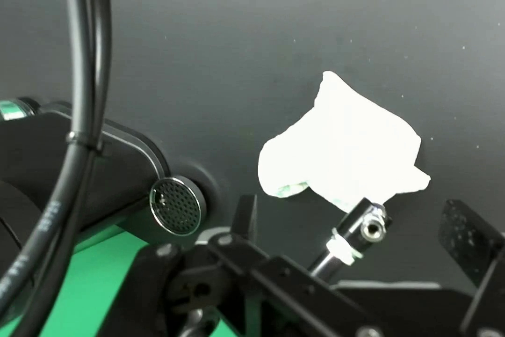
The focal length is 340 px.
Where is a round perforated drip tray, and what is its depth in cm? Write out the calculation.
Location: (177, 205)
Endpoints: (168, 177), (187, 235)
Apparent size = √((187 − 168)² + (235 − 177)²) = 61 px
Physical size ≈ 9.1 cm
Distance = focal length × physical size ÷ apparent size = 340 × 9.1 ÷ 61 = 50.7 cm
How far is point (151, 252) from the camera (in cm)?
10.6
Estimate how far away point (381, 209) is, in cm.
26.9
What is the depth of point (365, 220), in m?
0.264
